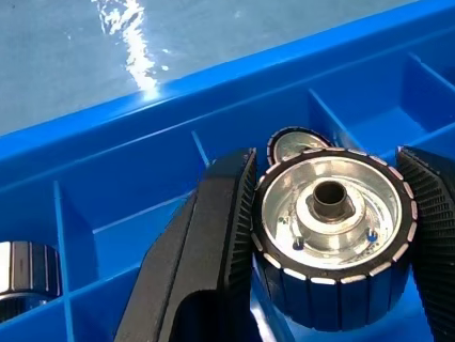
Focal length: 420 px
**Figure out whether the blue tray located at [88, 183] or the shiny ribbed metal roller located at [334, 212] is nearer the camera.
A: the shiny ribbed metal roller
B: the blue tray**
A

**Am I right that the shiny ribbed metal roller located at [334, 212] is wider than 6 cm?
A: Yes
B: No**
B

